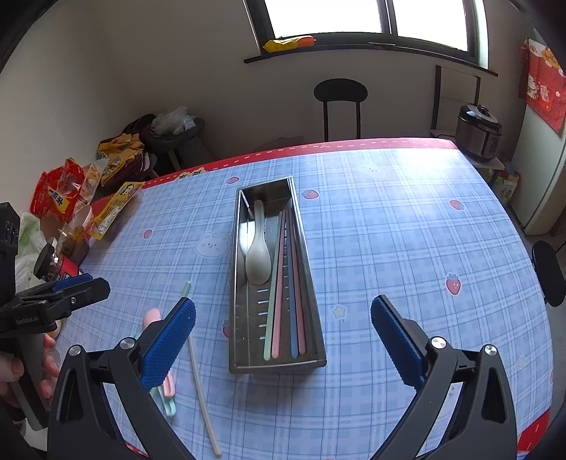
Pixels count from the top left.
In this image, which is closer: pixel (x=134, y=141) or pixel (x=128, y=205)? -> pixel (x=128, y=205)
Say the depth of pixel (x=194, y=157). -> 1.21 m
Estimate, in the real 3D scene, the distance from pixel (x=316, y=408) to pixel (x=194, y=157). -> 1.36 m
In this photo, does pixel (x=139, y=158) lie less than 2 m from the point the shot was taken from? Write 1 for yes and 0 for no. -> 1
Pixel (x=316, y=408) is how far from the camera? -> 0.18 m
